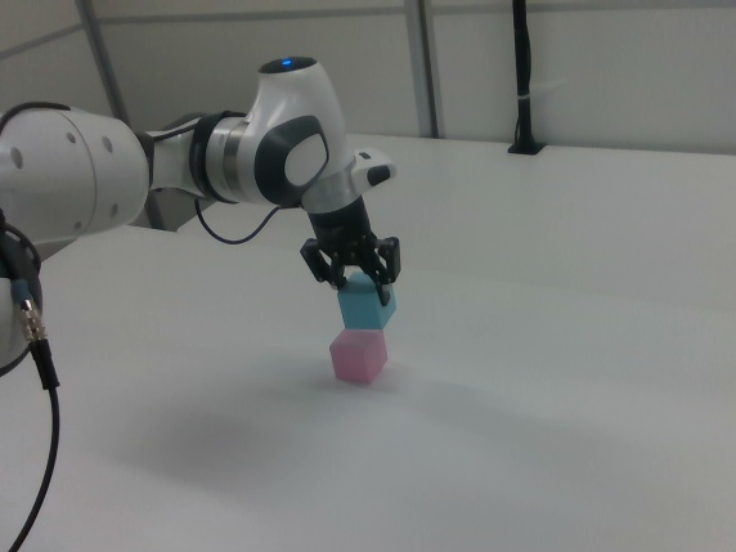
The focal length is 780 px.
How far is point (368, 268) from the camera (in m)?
1.052
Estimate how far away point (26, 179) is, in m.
0.606
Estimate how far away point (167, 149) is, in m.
0.868
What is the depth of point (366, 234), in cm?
102.7
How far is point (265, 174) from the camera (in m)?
0.847
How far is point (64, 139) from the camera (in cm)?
63.6
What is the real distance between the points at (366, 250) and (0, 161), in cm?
51.4
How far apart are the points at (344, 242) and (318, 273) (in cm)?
9.9
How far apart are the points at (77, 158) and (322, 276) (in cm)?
48.5
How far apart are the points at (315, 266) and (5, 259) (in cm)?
55.2
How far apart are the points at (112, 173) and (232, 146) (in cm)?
21.2
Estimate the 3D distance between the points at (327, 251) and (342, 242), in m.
0.057
